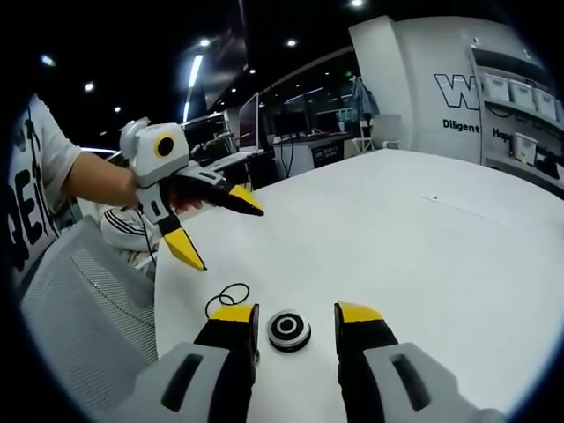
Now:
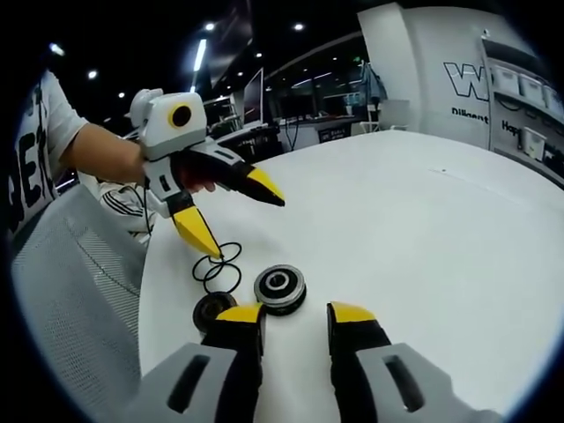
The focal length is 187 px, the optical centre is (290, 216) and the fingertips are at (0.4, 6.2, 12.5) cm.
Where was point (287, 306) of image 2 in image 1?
[295, 345]
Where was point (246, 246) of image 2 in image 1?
[253, 287]
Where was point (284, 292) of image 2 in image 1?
[292, 335]
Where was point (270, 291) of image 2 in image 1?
[280, 333]
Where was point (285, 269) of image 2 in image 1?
[293, 314]
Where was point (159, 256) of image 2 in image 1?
[167, 284]
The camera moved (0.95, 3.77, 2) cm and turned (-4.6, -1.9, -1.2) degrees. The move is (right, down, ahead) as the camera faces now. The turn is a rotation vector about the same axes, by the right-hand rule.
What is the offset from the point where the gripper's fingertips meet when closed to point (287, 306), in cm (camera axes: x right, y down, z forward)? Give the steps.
In image 1: (295, 345)
Lens distortion: too large to triangulate
Depth by eye ≈ 12.8 cm
Right of the camera ≈ -0.2 cm
Down from the camera ≈ 6.7 cm
Offset = (right, down, depth) - fingertips = (-0.2, 6.7, 12.8) - (0.4, 6.2, 12.5) = (-0.6, 0.5, 0.3) cm
Would the fingertips close on that exact spot? yes
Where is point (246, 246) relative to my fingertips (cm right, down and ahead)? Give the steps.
In image 1: (253, 287)
Lens distortion: too large to triangulate
Depth by eye ≈ 22.2 cm
Right of the camera ≈ -5.4 cm
Down from the camera ≈ 3.6 cm
Offset = (right, down, depth) - fingertips = (-5.4, 3.6, 22.2) - (0.4, 6.2, 12.5) = (-5.8, -2.6, 9.7) cm
Would the fingertips close on that exact spot? no
